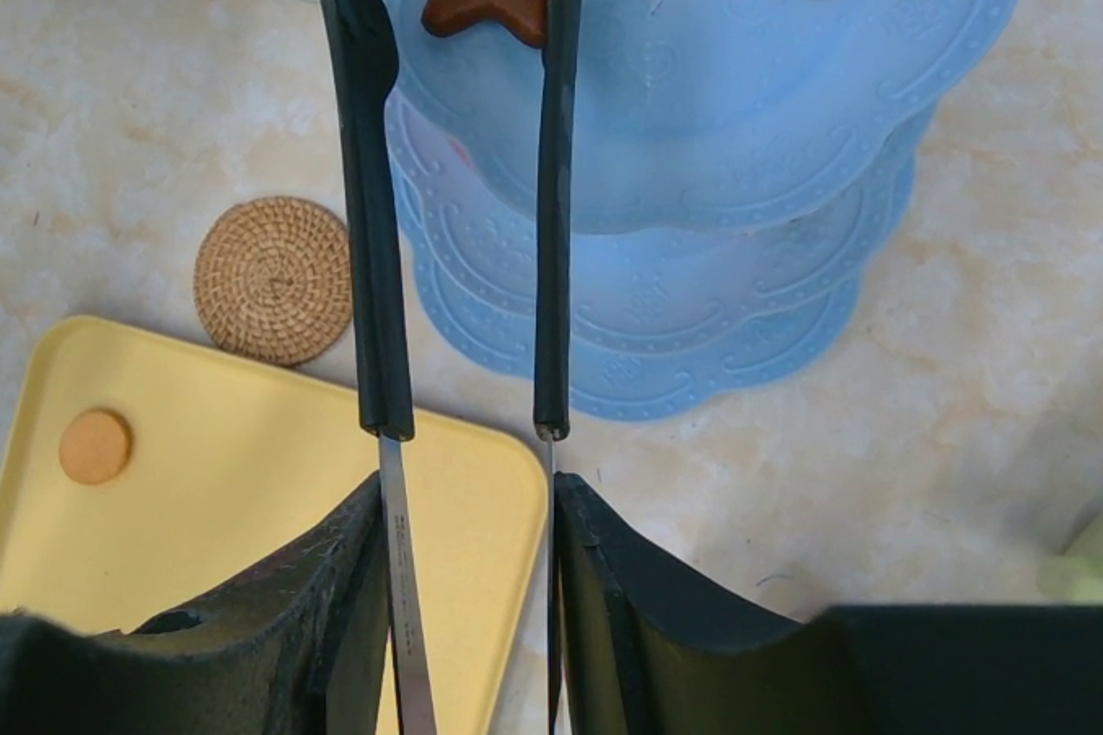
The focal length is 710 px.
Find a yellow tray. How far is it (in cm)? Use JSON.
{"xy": [254, 453], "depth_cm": 39.2}
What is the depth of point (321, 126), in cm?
40.1
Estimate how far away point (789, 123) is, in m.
0.168
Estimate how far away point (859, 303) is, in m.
0.361
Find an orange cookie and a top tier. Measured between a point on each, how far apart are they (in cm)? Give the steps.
Orange cookie: at (96, 442), depth ≈ 39.7 cm
Top tier: at (753, 87), depth ≈ 17.1 cm
Difference across the image ≈ 30.8 cm
Depth difference = 39.7 - 17.1 = 22.6 cm
Total distance = √(difference across the image² + depth difference²) = √(30.8² + 22.6²) = 38.2 cm
